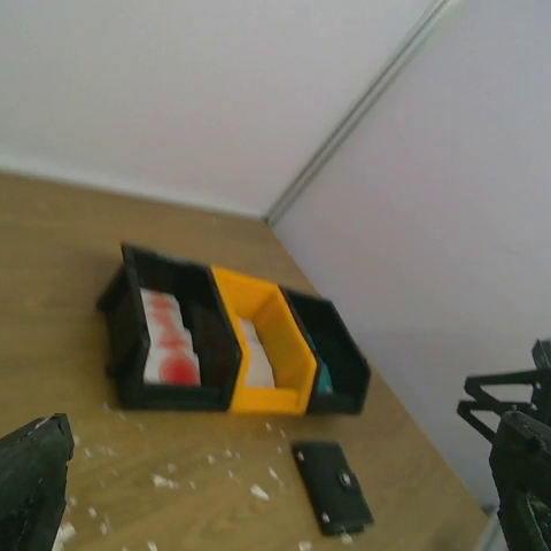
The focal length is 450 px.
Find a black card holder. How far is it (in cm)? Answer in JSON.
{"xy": [331, 482], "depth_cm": 52.8}
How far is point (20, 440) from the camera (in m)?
0.079
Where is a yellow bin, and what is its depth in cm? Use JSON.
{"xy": [251, 299], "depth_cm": 63.2}
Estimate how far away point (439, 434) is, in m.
0.815
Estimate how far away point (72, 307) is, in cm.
49.1
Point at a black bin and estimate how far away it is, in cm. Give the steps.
Position in the image: (160, 266)
Edges: (106, 326), (230, 328)
Size in the image = √((230 − 106)² + (328 − 326)²) = 124 px
True size ≈ 13.6 cm
Distance = focal length × true size / size in the image = 450 × 13.6 / 124 = 49.4 cm
